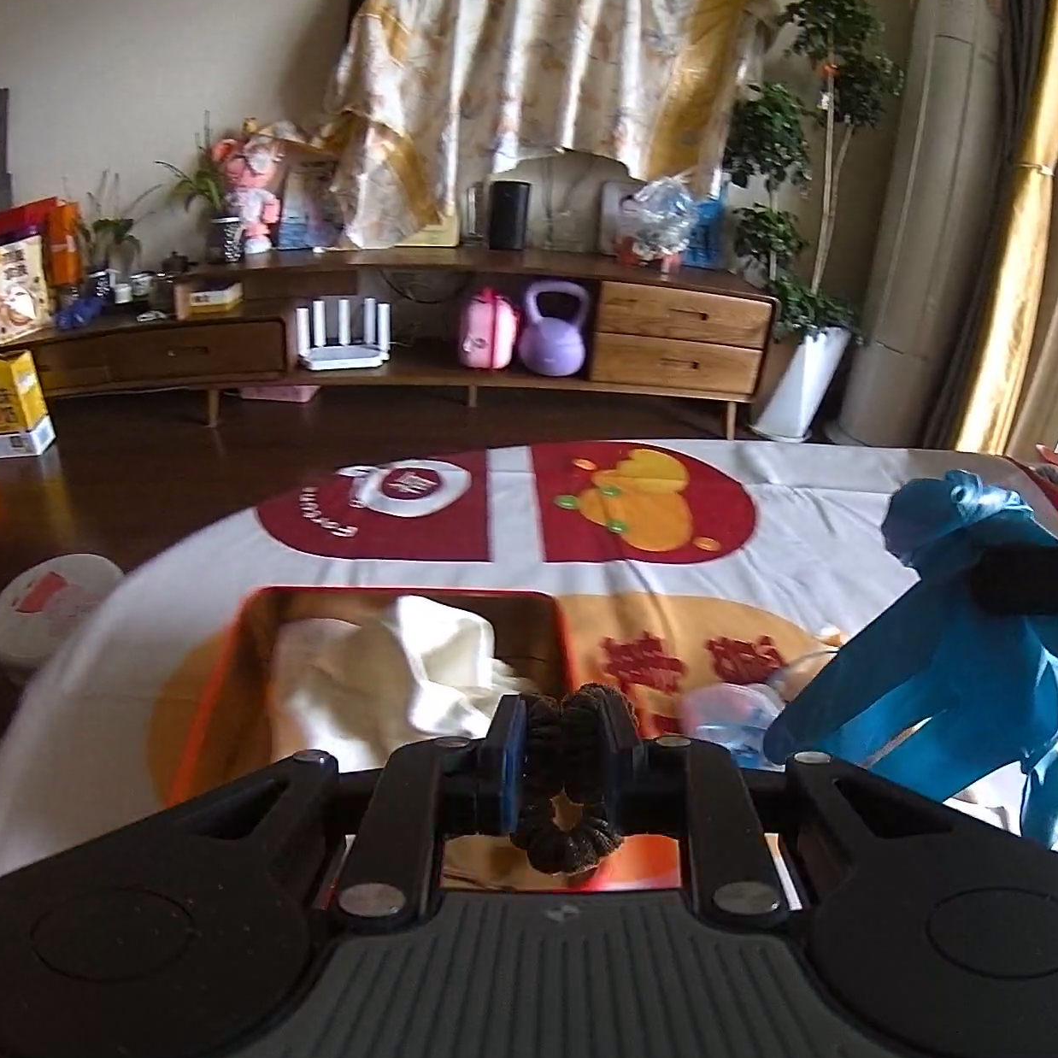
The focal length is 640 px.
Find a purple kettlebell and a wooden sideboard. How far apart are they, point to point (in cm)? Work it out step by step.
Purple kettlebell: at (549, 342), depth: about 166.7 cm
Wooden sideboard: at (687, 333), depth: about 168.0 cm
Gap across the image: about 38.3 cm
Depth gap = 168.0 - 166.7 = 1.3 cm
Total distance = sqrt(gap across the image^2 + depth gap^2) = sqrt(38.3^2 + 1.3^2) = 38.3 cm
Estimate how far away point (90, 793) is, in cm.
26.8
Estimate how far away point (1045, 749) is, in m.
0.143
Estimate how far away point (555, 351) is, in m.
1.677
